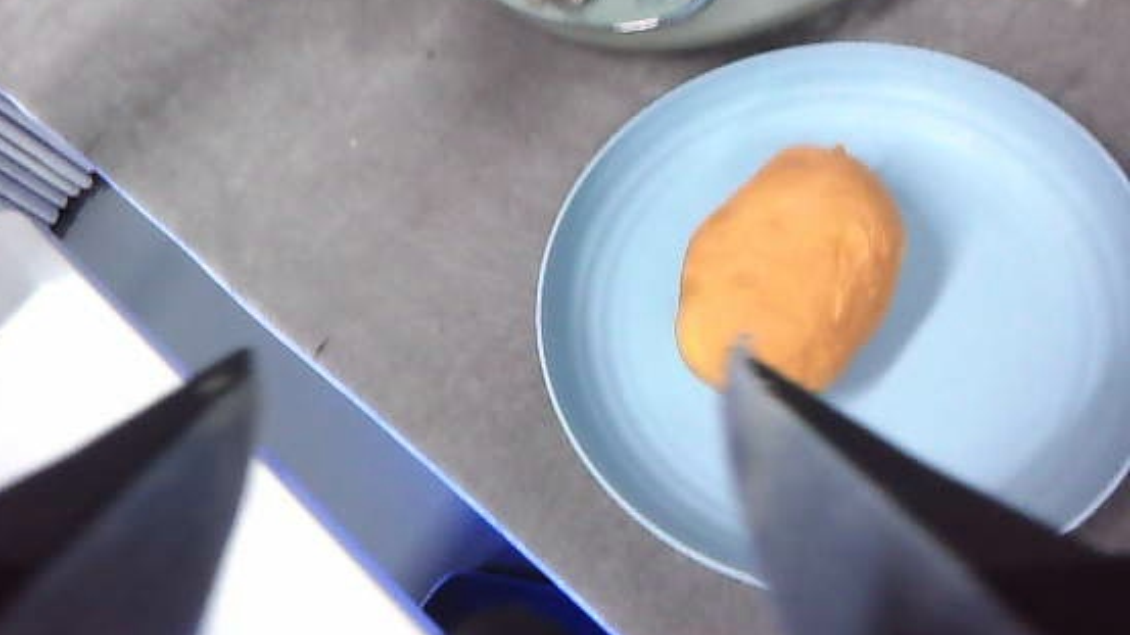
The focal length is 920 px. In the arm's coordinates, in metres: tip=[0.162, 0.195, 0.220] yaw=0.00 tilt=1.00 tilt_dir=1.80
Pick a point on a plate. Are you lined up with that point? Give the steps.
Plate: at (1026, 380)
Spot straight below the gripper: (703, 619)
Gap right in the picture ≈ 0.111 m
Gap up in the picture ≈ 0.064 m
Picture right, in the arm's axes = (cos(yaw), sin(yaw)) = (cos(0.00), sin(0.00)) = (1.000, 0.000)
Picture up, in the arm's axes = (-sin(yaw), cos(yaw)) = (0.000, 1.000)
Move = gap right × picture right + gap up × picture up = 0.111 × (1.000, 0.000) + 0.064 × (0.000, 1.000) = (0.111, 0.064) m
Goal = tip + move = (0.162, 0.195) + (0.111, 0.064) = (0.273, 0.259) m
Distance to move = √(0.111² + 0.064²) = 0.128 m
Lined up (within 0.02 m)? 0.128 ≥ 0.02, so no
